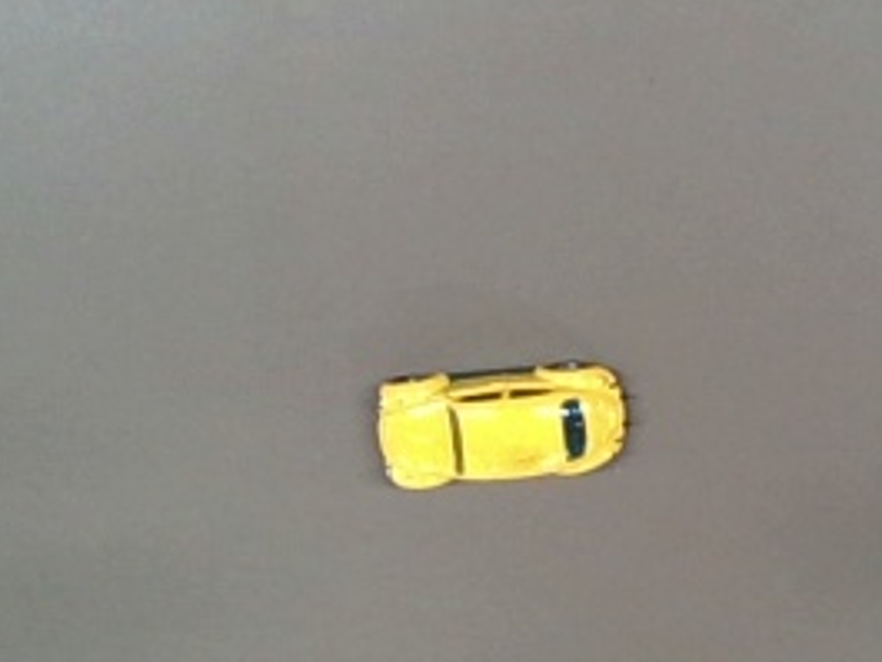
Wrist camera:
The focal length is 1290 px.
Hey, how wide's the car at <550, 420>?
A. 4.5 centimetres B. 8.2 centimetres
A.
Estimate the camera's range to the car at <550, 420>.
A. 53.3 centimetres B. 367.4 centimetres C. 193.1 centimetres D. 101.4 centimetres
A.
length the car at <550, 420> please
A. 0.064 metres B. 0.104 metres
B.
